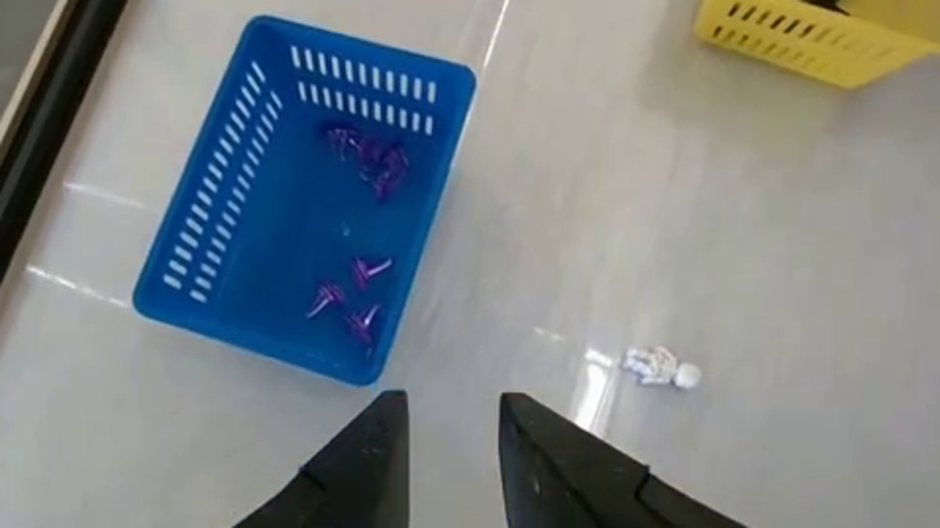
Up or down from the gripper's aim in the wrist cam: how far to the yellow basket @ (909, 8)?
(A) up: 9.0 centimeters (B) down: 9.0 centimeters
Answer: (A) up: 9.0 centimeters
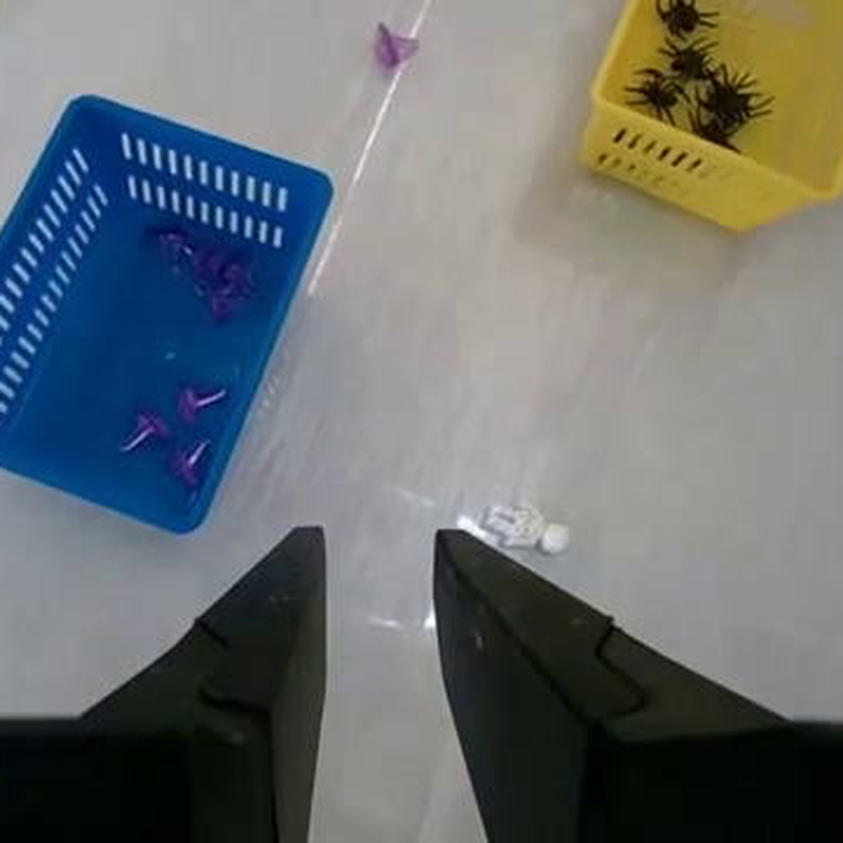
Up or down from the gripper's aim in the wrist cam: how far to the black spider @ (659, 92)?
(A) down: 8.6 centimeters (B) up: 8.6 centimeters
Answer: (B) up: 8.6 centimeters
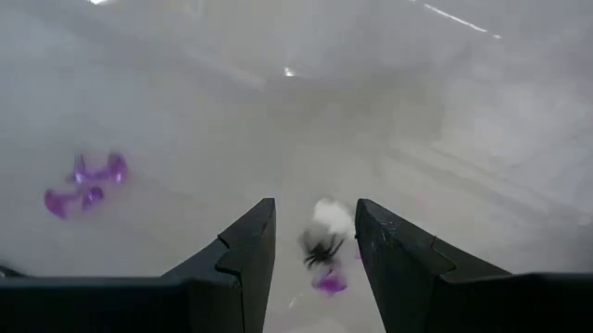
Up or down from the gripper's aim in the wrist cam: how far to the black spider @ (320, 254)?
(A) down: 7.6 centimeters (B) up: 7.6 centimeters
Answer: (A) down: 7.6 centimeters
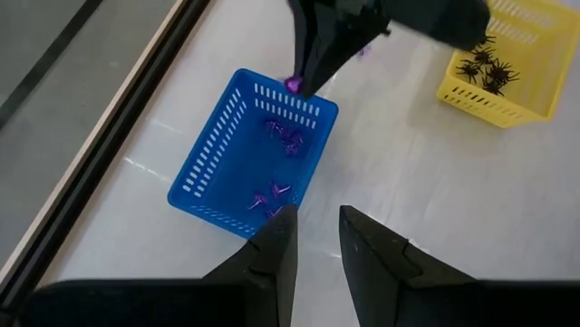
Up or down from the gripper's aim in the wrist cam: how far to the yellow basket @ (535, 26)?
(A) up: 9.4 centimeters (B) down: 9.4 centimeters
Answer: (A) up: 9.4 centimeters
